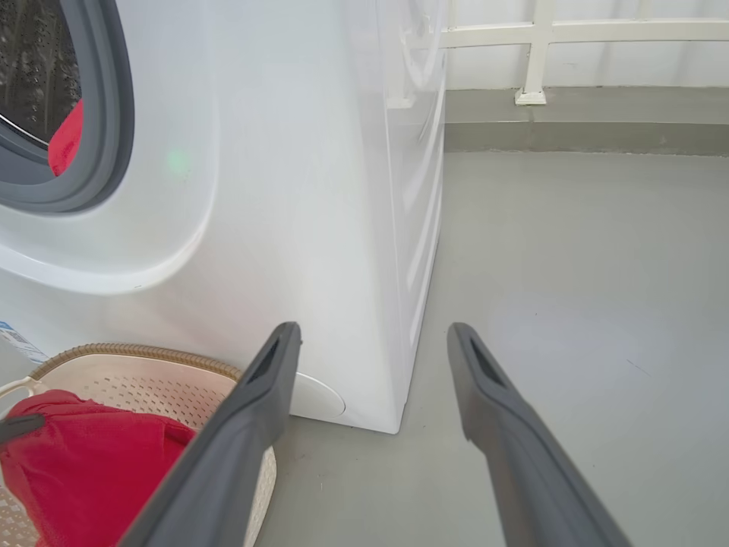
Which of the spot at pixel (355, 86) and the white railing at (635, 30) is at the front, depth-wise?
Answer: I'd say the spot at pixel (355, 86).
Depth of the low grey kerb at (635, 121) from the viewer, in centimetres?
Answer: The camera is 86.3 centimetres from the low grey kerb at (635, 121).
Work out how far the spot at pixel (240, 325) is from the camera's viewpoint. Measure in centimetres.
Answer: About 33.5 centimetres.
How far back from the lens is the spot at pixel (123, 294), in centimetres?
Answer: The depth is 35.0 centimetres.
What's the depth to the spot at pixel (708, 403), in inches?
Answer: The camera is 17.3 inches from the spot at pixel (708, 403).
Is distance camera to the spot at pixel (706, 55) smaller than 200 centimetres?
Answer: Yes
